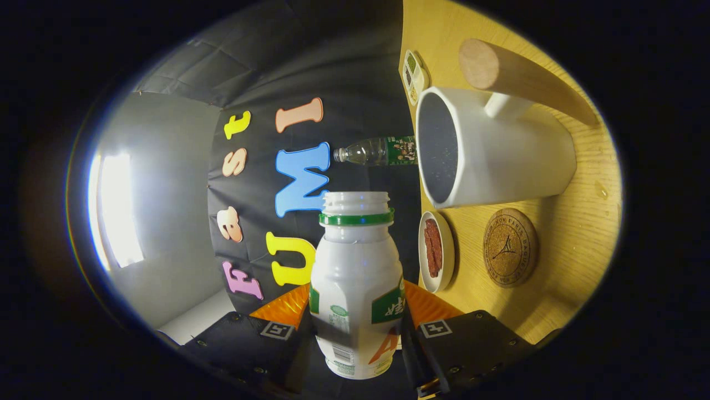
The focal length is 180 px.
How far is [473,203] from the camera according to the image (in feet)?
0.231

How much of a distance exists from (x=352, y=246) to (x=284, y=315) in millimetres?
62

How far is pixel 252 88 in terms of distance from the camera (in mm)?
789

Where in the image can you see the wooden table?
(577,222)

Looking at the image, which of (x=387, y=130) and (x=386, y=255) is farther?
(x=387, y=130)

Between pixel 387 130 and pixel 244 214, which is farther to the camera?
pixel 244 214

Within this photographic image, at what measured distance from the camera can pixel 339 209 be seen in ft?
0.289

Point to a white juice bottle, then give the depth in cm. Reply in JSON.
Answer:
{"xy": [356, 289], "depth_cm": 7.9}

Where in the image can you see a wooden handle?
(516, 75)

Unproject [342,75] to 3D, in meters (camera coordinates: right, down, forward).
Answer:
(-0.085, -0.785, 0.709)

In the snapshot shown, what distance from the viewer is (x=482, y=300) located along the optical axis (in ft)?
0.527

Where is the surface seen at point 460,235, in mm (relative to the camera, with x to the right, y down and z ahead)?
(160, 52, 251)

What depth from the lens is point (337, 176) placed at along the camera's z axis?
73.6 cm

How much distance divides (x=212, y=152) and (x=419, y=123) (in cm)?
138.2

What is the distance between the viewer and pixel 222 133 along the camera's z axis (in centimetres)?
88.9

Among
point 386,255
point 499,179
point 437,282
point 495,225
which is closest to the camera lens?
point 499,179

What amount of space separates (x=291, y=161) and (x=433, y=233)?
0.711 m

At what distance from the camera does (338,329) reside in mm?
79

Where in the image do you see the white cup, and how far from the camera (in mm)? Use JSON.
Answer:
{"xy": [499, 153], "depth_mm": 55}

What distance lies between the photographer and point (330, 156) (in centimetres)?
74.3

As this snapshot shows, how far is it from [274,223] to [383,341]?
2.746 feet

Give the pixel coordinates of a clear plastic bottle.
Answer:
(377, 151)

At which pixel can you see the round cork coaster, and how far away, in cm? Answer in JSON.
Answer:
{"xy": [509, 247], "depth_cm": 12.0}
